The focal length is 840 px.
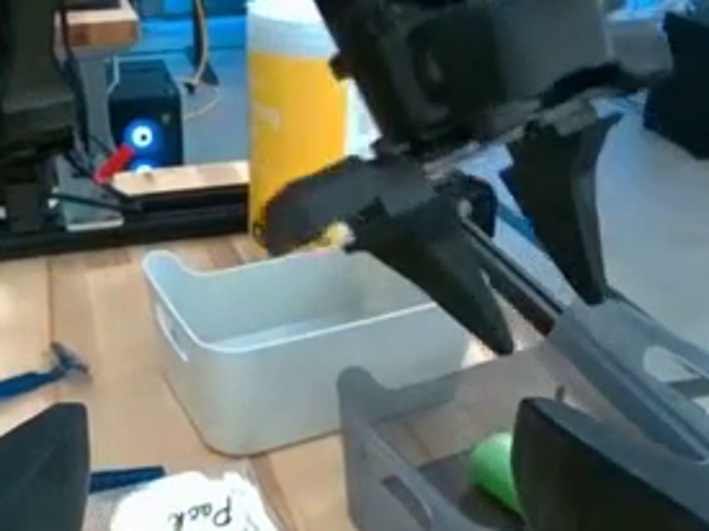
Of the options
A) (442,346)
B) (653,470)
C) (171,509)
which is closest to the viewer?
(653,470)

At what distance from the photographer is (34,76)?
634 mm

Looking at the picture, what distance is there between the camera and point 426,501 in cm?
36.0

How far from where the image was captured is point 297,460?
495 millimetres

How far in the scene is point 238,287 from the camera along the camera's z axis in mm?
587

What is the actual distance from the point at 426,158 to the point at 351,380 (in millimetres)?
139

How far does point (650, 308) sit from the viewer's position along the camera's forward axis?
8.245ft

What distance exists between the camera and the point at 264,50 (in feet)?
2.051

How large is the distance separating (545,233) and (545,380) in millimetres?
174

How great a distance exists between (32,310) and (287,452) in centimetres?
26.0

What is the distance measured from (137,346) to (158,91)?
200.1 centimetres

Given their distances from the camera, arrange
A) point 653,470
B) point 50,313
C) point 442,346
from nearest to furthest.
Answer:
point 653,470
point 442,346
point 50,313

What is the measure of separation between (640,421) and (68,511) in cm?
47.2

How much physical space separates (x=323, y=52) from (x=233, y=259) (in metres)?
0.201

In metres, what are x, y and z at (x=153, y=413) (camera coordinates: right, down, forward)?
(-0.130, 0.095, 0.525)

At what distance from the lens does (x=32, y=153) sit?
686 mm

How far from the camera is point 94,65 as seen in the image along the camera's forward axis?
2161mm

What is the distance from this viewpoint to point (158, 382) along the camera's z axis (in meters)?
0.555

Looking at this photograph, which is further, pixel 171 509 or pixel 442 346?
pixel 442 346

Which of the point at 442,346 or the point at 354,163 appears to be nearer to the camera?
the point at 354,163

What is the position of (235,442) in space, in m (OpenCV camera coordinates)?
(-0.071, 0.104, 0.489)

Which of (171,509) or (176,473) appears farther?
(176,473)

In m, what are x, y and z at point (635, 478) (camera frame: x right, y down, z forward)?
(0.027, 0.021, 0.085)
